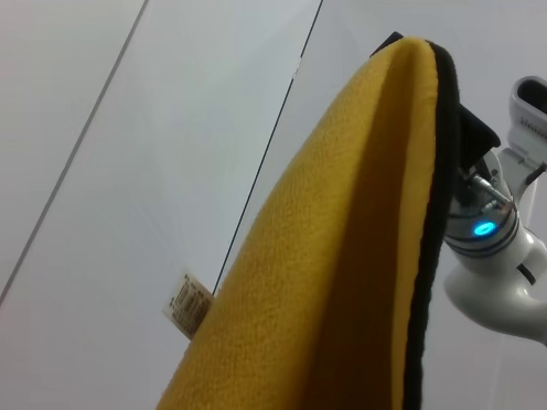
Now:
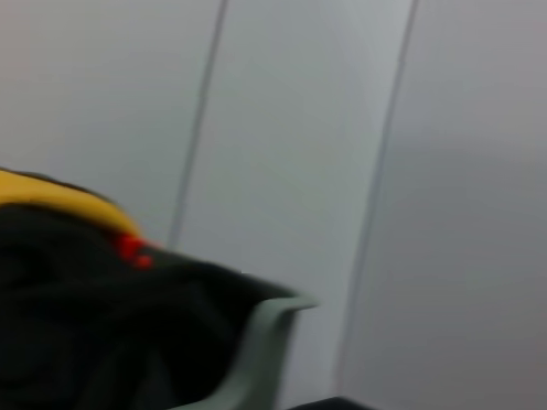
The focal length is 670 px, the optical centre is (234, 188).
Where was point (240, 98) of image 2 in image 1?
[51, 284]
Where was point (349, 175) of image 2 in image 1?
[153, 372]
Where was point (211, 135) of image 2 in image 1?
[13, 315]
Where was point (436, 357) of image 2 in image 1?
out of view
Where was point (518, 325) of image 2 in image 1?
out of view
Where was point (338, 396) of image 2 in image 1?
out of view
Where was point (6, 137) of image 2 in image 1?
out of view
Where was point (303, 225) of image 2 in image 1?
out of view
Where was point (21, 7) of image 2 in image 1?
out of view
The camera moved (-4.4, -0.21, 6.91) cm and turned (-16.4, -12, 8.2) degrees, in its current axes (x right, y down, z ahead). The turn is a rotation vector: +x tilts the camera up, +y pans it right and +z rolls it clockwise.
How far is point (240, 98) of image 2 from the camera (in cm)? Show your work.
Match in image 1: (51, 284)
Lens distortion: small
Corrected for the turn = (51, 284) rotated by (16.4, 12, -8.2) degrees = (198, 105)
Disparity in x = 198 - 240 = -42 px
Pixels from centre = 198 - 234 = -36 px
Depth = (focal length * move right - pixels from centre * move ahead) / disparity = (670 * (-4.4) - (-36) * 6.91) / (-42) = (-2948 - (-248.76)) / (-42) = -2699.24 / (-42) = 64.3 cm
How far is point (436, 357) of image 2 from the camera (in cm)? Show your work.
Match in image 1: out of view, so can't triangulate
Depth: about 85.2 cm
